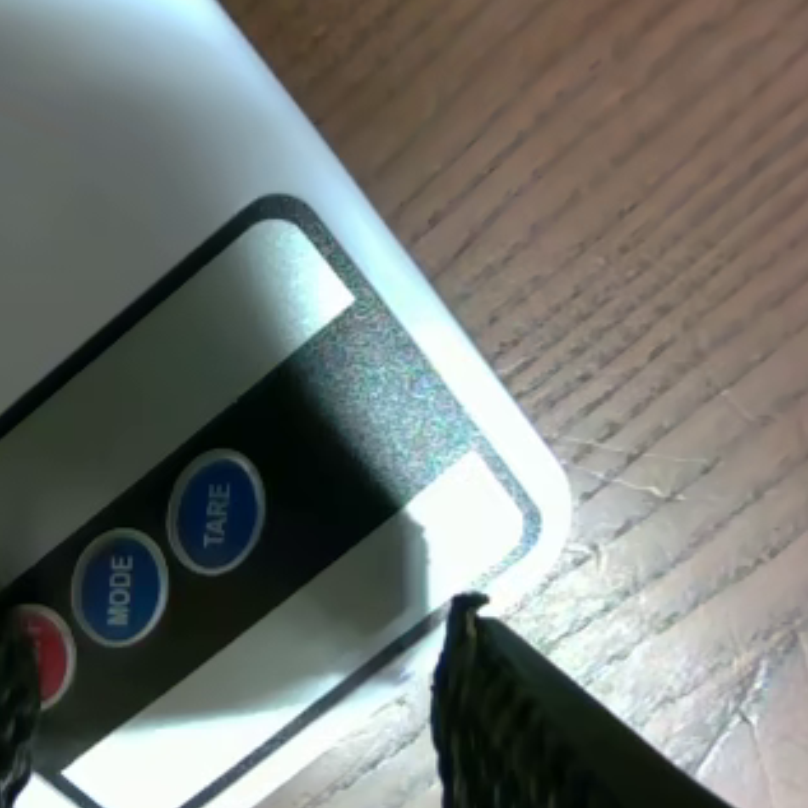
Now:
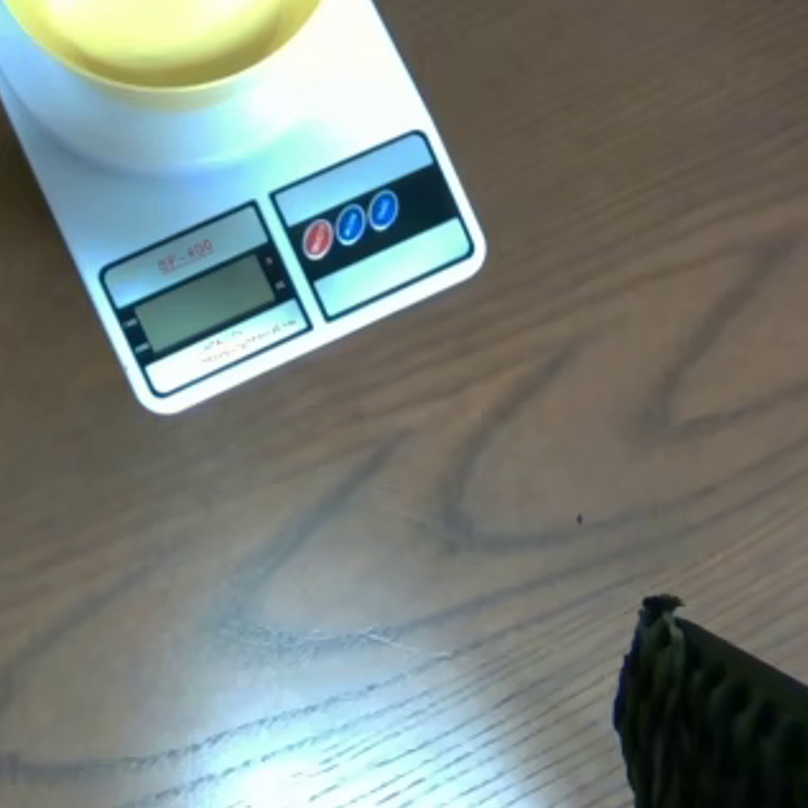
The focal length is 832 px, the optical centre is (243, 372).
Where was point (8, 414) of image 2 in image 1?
out of view
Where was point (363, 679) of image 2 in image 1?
out of view
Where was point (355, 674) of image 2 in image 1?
out of view
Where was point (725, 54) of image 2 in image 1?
out of view
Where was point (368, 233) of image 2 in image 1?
[185, 594]
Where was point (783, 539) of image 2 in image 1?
out of view
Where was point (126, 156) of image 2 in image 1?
out of view
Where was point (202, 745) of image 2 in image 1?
out of view
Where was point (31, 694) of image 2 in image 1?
out of view
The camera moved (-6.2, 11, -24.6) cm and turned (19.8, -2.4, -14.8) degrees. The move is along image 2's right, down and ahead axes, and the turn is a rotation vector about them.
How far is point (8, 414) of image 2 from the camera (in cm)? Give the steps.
Same point in image 1: out of view, so can't triangulate
Depth by eye ≈ 33.5 cm
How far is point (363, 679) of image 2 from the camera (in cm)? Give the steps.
Same point in image 1: out of view, so can't triangulate
Depth by eye ≈ 32.9 cm
